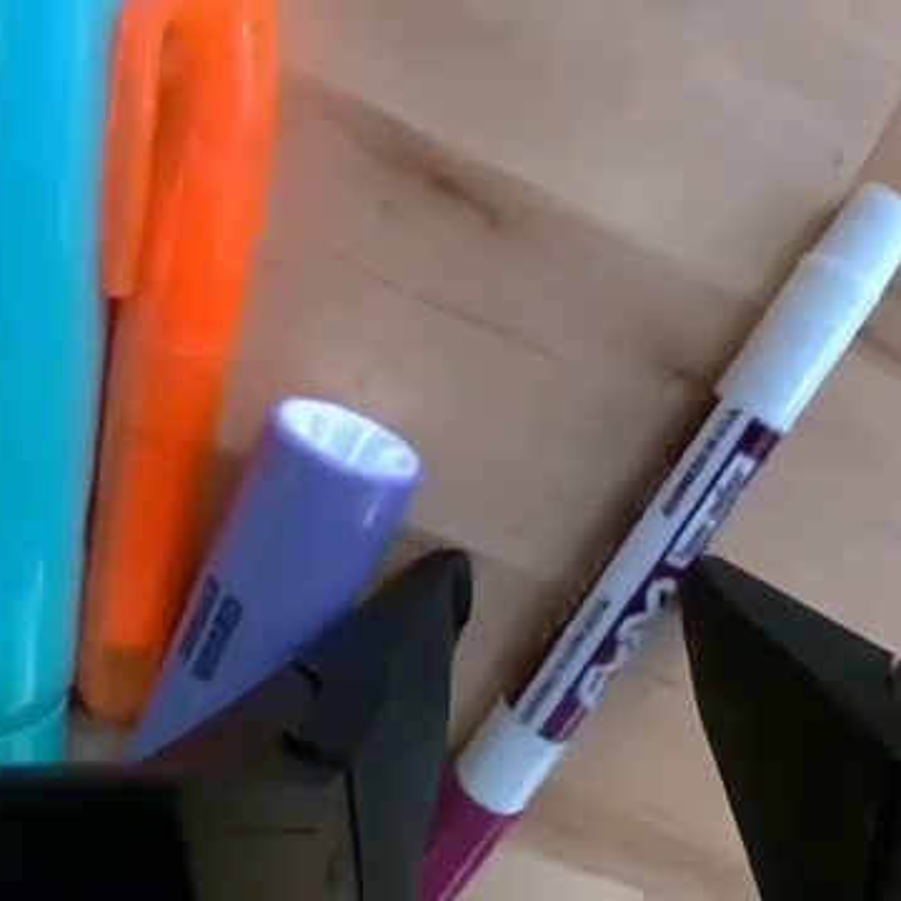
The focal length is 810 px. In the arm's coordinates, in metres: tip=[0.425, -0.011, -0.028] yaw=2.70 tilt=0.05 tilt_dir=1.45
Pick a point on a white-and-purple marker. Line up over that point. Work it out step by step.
White-and-purple marker: pixel (654, 549)
Going straight down, the gripper lands at: (573, 590)
Error right in the image: about 0.008 m
Error up in the image: about 0.014 m
Image right, in the arm's axes = (cos(yaw), sin(yaw)) = (cos(2.70), sin(2.70)) = (-0.904, 0.427)
Image up, in the arm's axes = (-sin(yaw), cos(yaw)) = (-0.427, -0.904)
Move = error right * image right + error up * image up = 0.008 * (-0.904, 0.427) + 0.014 * (-0.427, -0.904) = (-0.013, -0.009) m
Target = tip + move = (0.425, -0.011) + (-0.013, -0.009) = (0.412, -0.020) m
Distance to move = sqrt((-0.013)^2 + (-0.009)^2) = 0.016 m
Lined up before moving (within 0.02 m)? 0.016 < 0.02, so yes
